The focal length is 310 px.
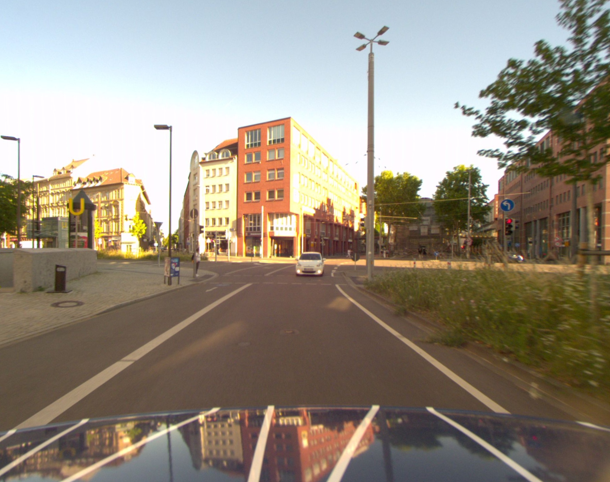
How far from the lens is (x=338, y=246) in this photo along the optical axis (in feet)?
260

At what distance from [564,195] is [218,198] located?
51.5 metres

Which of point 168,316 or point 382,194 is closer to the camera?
point 168,316

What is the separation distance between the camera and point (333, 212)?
7240 cm

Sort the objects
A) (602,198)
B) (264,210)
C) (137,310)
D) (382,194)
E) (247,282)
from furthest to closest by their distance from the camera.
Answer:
(382,194), (264,210), (602,198), (247,282), (137,310)

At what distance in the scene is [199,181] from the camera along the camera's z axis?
56005 millimetres

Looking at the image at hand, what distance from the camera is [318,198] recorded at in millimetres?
61677

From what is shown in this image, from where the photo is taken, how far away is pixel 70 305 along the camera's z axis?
8.26m

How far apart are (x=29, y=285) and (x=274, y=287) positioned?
877 centimetres

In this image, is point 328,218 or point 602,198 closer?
point 602,198

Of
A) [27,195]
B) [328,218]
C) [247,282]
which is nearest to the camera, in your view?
[247,282]

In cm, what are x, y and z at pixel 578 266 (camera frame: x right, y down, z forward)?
(409, 39, 518)

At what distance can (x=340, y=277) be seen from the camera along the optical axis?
60.2 feet

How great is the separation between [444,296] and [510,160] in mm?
2944

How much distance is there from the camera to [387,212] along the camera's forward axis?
215ft

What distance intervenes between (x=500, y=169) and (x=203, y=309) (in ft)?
25.3

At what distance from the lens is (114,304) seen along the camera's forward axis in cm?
890

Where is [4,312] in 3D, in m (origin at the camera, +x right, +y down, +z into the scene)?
(-7.74, 1.83, 7.10)

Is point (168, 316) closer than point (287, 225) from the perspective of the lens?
Yes

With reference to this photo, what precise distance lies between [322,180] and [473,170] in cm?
2750

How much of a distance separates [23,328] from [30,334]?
653 millimetres

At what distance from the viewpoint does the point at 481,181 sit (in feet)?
224

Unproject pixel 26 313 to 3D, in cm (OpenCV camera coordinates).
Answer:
(-721, 187, 718)
